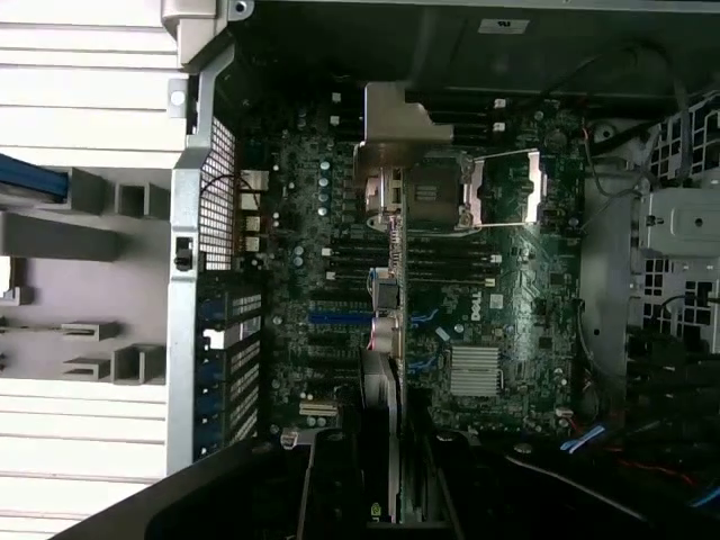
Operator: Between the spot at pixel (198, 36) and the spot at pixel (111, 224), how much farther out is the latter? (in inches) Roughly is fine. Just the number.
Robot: 6
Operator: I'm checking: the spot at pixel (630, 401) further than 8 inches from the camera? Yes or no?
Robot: yes
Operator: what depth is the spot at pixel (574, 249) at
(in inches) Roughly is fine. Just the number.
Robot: 16
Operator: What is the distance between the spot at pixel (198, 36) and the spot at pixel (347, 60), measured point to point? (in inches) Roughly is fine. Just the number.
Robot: 5
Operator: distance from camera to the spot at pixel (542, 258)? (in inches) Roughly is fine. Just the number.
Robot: 16
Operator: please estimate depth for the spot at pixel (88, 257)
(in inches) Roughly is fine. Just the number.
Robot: 15
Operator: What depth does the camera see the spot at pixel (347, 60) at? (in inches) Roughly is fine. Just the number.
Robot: 14
